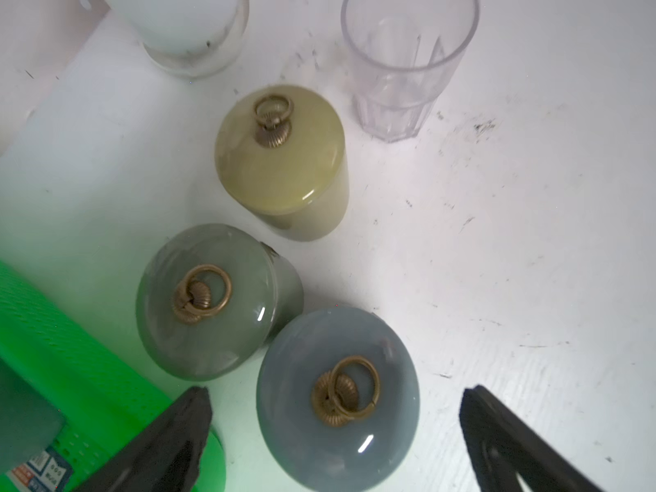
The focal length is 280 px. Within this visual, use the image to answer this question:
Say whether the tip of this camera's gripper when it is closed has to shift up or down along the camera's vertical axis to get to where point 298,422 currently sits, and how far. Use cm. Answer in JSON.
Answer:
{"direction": "down", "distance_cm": 2.6}

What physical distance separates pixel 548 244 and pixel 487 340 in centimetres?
8.7

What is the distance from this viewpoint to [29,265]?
268 mm

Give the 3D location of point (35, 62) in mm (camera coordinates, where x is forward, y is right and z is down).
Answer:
(319, -331, -195)

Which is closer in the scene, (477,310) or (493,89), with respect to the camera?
(477,310)

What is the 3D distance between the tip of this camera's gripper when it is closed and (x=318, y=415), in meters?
0.037

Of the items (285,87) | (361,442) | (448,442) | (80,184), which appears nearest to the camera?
(361,442)

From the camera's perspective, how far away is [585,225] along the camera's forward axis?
0.699 ft

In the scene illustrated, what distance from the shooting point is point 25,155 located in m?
0.295

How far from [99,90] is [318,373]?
362 mm

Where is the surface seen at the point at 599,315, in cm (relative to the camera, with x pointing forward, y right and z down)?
(20.0, 20.3, 4.9)

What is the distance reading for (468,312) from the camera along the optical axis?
0.212 metres

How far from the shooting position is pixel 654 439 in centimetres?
18.3

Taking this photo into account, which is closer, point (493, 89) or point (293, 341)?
point (293, 341)

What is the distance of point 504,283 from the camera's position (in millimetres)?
213

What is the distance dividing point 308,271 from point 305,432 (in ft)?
0.403

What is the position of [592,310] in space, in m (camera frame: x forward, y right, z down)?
(0.202, 0.199, 0.045)

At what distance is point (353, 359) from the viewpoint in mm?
126

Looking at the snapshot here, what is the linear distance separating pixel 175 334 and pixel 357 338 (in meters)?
0.092

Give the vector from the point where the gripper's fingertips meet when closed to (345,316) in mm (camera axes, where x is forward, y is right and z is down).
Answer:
(42, 6, -16)

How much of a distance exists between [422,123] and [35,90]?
435 millimetres

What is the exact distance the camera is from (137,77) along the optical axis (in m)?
0.296

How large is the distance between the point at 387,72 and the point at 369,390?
0.163m

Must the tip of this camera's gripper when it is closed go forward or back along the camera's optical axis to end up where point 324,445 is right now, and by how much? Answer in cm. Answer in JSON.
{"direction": "forward", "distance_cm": 2.8}

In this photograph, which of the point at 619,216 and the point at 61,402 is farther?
the point at 619,216

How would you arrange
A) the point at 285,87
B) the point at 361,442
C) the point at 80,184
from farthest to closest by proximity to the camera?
the point at 80,184 > the point at 285,87 > the point at 361,442

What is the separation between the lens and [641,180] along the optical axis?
8.43 inches
